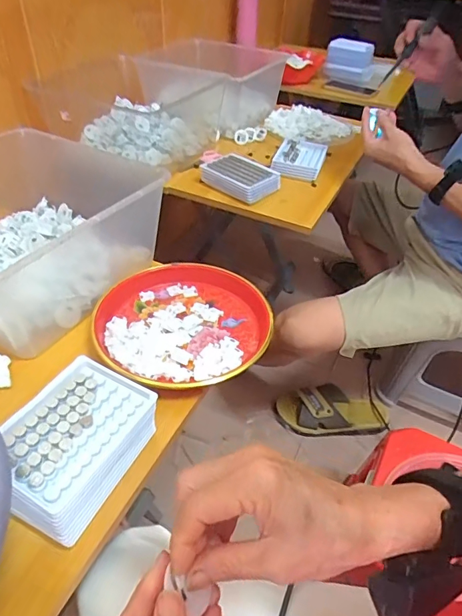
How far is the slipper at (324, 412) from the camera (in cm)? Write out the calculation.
Edges: (273, 412), (387, 408)
Real size across the view ≈ 27.1 cm
Apparent size = √((387 - 273)² + (412 - 408)²) = 114 px
Focal length ≈ 440 px
Depth = focal length × real size / apparent size = 440 × 27.1 / 114 = 104.6 cm
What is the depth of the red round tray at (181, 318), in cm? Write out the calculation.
Edges: (91, 326), (273, 326)
Real size across the view ≈ 23.6 cm
Apparent size = 273 - 91 = 182 px
Depth = focal length × real size / apparent size = 440 × 23.6 / 182 = 57.1 cm
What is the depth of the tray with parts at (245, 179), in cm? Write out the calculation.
Edges: (204, 162), (270, 194)
Real size across the view ≈ 14.1 cm
Apparent size = √((270 - 204)² + (194 - 162)²) = 73 px
Depth = focal length × real size / apparent size = 440 × 14.1 / 73 = 85.0 cm
